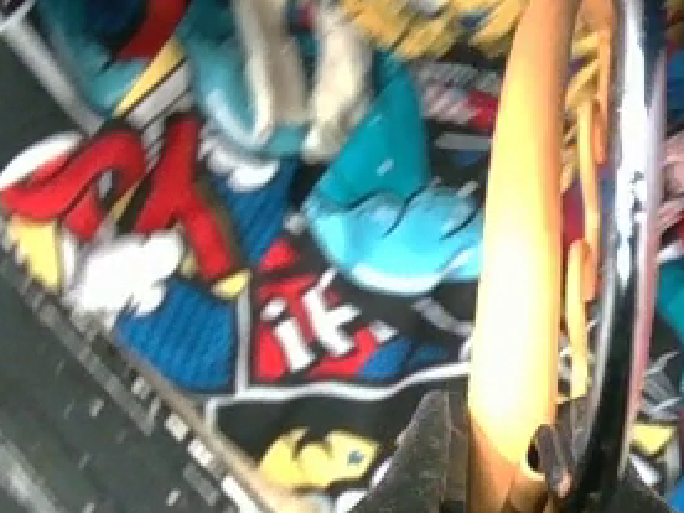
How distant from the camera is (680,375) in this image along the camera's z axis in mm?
324

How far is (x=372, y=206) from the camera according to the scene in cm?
35.1

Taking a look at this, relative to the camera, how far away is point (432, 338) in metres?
0.342

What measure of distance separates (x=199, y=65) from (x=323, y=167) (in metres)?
0.050

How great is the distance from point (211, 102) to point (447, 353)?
4.32 inches

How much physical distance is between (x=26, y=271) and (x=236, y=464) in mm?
115

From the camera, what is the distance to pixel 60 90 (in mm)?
343

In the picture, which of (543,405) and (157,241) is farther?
(157,241)

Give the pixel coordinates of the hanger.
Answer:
[509,266]

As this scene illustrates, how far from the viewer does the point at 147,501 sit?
42.0 cm

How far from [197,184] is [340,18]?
70 millimetres

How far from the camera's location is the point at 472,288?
34.1cm

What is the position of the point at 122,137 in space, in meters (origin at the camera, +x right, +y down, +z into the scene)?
(-0.066, -0.036, 0.352)

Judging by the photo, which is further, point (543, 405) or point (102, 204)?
point (102, 204)

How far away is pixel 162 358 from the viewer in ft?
1.147

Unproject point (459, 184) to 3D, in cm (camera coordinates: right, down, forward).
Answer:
(3.9, -2.3, 34.9)

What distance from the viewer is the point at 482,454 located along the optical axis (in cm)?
11.4
